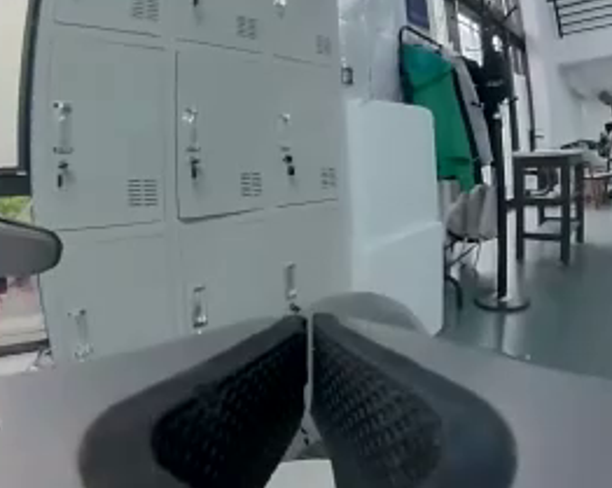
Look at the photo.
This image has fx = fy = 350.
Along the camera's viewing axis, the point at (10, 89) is 104.4 cm out.
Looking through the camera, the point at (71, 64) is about 61.5 cm away.
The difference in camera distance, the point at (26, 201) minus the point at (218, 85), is 33.4 cm.
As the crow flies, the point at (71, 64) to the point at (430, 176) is 135.2 cm.
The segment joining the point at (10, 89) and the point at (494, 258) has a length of 296.7 cm.
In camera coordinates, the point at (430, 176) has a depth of 145.1 cm.
